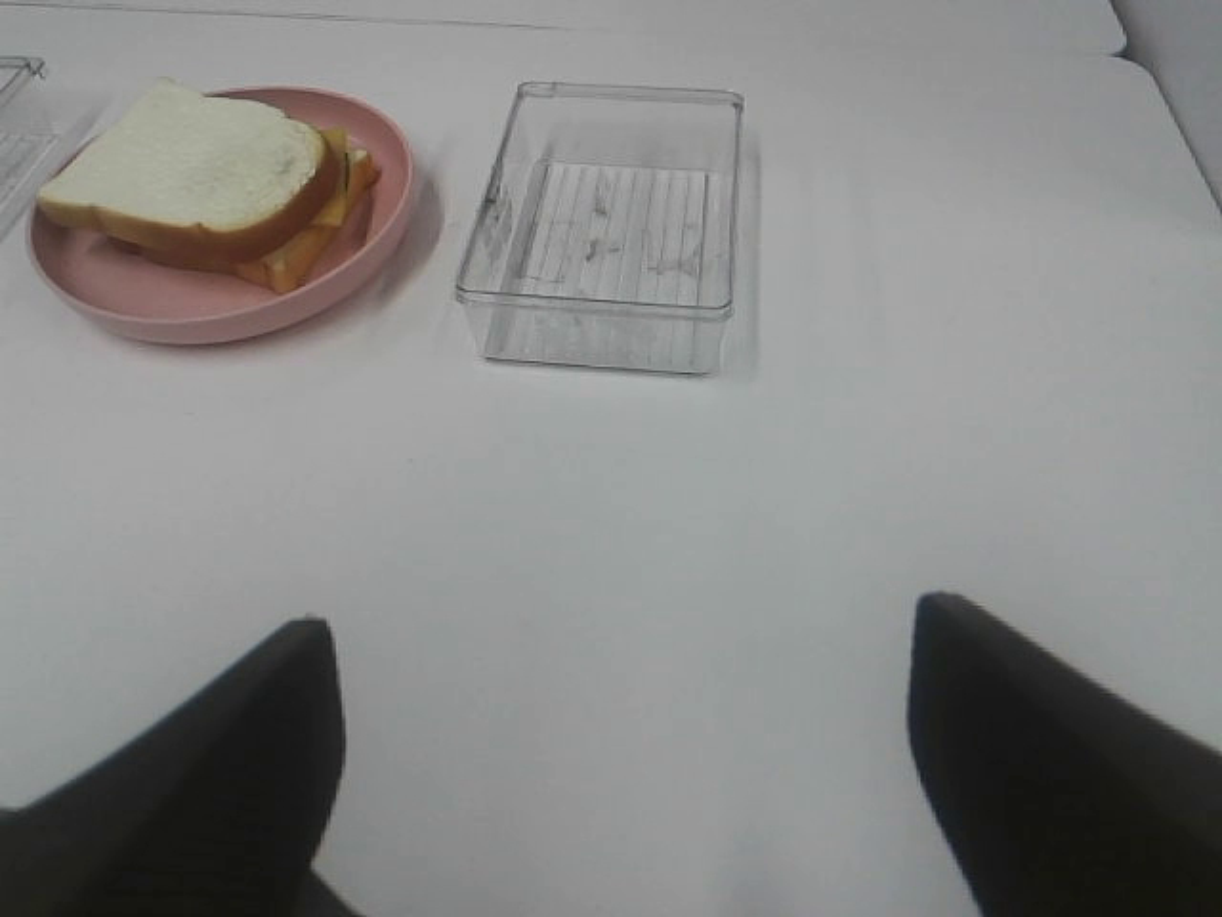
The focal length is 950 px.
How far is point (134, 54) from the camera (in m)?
0.68
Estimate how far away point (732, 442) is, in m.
0.45
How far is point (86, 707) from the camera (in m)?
0.37
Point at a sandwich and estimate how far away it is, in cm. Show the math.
Location: (201, 182)
Edges: (181, 266), (236, 99)
Size in pixels = √((236 − 181)² + (266 − 99)²) = 176 px
Physical size ≈ 9.9 cm
Depth = focal length × physical size / size in pixels = 950 × 9.9 / 176 = 53.4 cm
